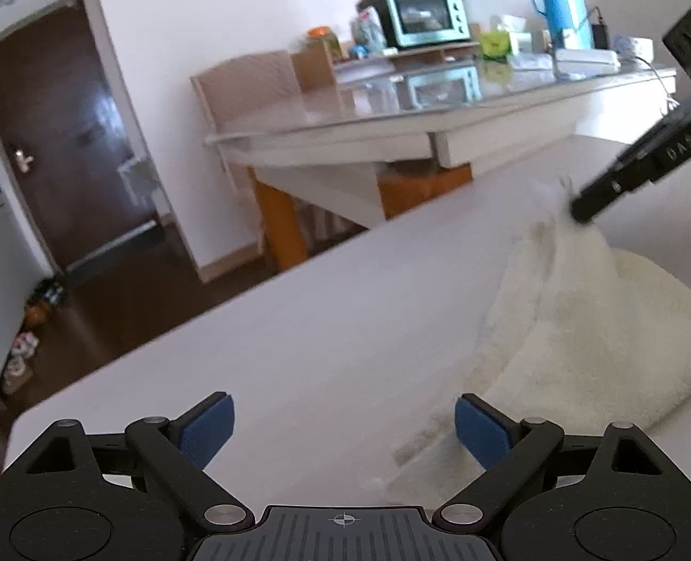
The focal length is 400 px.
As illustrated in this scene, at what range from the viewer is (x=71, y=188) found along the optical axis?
8.577 ft

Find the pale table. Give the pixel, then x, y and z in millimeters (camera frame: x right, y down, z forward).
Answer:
(287, 354), at (-37, 48, 257)

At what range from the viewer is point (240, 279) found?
1.826 metres

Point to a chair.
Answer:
(250, 86)

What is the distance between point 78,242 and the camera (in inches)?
109.36

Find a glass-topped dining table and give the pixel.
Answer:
(449, 107)

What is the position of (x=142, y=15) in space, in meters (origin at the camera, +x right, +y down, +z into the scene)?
(-0.866, -1.158, 1.293)

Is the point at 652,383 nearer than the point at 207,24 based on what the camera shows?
Yes

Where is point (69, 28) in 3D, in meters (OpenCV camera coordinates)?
(-2.124, -2.003, 2.096)

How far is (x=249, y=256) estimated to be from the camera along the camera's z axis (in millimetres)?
1938

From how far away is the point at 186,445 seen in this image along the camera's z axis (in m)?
0.102

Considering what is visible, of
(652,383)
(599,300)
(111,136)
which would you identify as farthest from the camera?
(111,136)

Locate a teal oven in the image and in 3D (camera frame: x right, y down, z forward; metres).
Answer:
(420, 16), at (0.363, -1.278, 1.616)

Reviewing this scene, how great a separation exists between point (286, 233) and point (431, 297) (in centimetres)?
82.0

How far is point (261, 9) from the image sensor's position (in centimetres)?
151.8

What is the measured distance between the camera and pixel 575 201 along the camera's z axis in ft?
0.787

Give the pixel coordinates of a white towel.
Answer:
(583, 338)

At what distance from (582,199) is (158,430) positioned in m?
0.270

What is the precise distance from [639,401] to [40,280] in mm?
3403

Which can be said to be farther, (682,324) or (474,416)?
(682,324)

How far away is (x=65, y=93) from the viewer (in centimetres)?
231.0

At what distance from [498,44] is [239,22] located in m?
1.169
